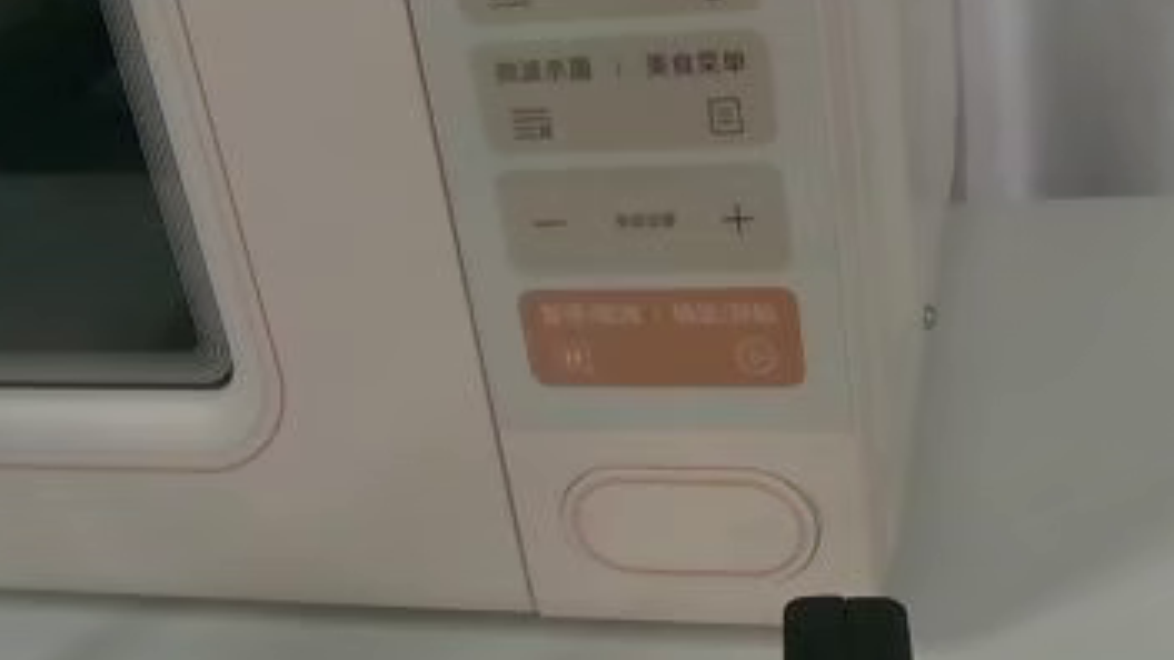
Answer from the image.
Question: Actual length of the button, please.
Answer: 55 mm

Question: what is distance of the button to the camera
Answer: 288 mm

